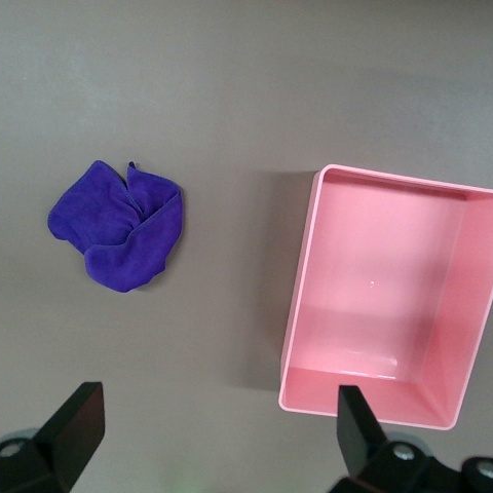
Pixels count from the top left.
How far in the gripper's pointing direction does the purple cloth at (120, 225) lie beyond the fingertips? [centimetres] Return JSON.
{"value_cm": 39.0}
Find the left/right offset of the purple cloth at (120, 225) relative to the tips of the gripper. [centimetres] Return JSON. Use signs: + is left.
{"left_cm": 16.4}
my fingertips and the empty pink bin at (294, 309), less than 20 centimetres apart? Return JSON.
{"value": false}
